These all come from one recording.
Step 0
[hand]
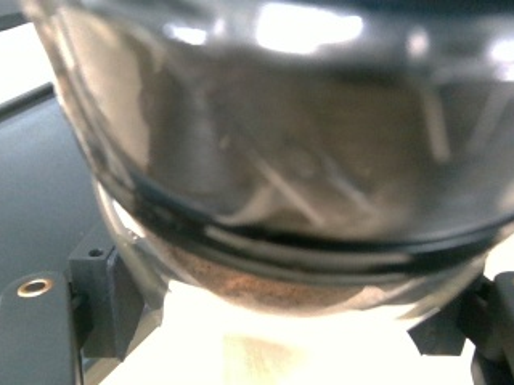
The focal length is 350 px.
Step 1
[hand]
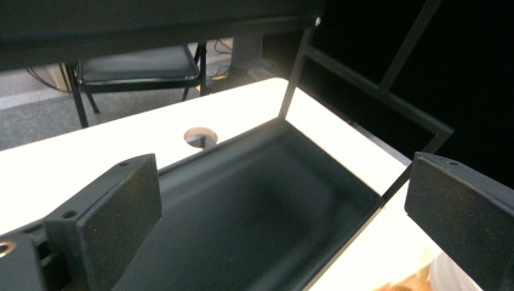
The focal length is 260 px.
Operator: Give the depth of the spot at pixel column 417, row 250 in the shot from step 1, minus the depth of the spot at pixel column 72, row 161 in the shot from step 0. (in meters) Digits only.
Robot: 0.057
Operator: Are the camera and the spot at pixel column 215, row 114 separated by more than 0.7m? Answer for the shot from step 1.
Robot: no
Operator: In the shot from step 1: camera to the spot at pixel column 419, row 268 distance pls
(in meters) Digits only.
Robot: 0.271
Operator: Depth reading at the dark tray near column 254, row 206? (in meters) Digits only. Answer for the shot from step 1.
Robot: 0.280
